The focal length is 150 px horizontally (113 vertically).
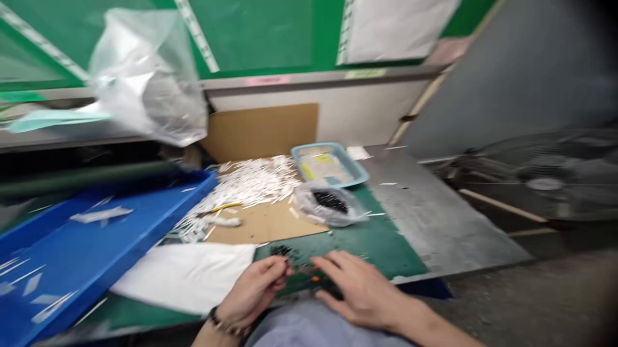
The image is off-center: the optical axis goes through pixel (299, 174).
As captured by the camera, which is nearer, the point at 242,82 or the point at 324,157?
the point at 242,82

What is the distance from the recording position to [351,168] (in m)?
0.58

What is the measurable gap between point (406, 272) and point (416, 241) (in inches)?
4.27

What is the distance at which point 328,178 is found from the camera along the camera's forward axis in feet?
1.91

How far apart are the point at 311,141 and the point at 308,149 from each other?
0.06 meters

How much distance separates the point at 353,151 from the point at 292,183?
0.37 metres

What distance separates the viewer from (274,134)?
0.59 m

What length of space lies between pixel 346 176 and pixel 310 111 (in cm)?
33.1

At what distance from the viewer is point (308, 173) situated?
60.0cm

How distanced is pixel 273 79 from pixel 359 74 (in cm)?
23.1

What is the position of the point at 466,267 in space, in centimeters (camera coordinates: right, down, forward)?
(43.1, 32.0, 39.7)

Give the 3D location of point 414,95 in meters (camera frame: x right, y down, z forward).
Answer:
(0.395, -0.363, 0.526)

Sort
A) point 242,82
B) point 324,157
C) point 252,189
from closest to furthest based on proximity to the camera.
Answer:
point 242,82 < point 252,189 < point 324,157

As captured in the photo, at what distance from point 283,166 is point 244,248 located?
1.269 ft

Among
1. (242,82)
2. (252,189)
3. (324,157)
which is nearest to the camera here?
(242,82)

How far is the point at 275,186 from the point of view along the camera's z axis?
1.848ft

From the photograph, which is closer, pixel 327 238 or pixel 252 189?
pixel 327 238

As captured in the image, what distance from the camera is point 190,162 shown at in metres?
0.49

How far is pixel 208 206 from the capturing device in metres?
0.51

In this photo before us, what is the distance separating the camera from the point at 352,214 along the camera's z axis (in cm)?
45.2

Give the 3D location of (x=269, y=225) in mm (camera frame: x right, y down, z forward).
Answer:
(-91, 204, 462)

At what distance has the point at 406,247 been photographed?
41.6 centimetres

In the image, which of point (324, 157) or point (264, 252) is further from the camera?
point (324, 157)
